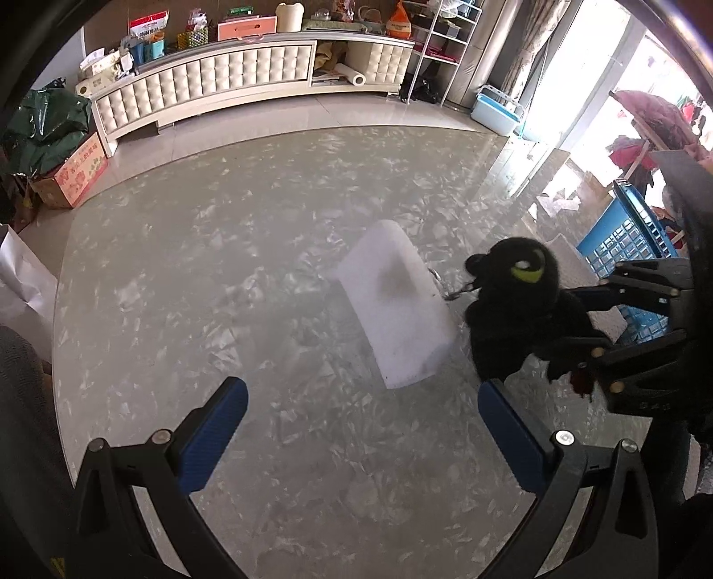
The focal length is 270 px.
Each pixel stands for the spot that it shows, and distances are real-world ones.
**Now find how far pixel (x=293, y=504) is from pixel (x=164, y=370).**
Roughly 4.7 inches.

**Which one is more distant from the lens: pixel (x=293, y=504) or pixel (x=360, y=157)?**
Pixel (x=360, y=157).

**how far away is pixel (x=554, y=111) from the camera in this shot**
Roughly 47.9 inches.

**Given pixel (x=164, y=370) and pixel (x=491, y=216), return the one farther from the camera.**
Pixel (x=491, y=216).

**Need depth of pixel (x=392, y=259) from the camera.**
Roughly 6.6 inches.

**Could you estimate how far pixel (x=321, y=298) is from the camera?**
Roughly 7.5 inches.

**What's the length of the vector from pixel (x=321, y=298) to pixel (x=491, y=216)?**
Roughly 8.7 inches.

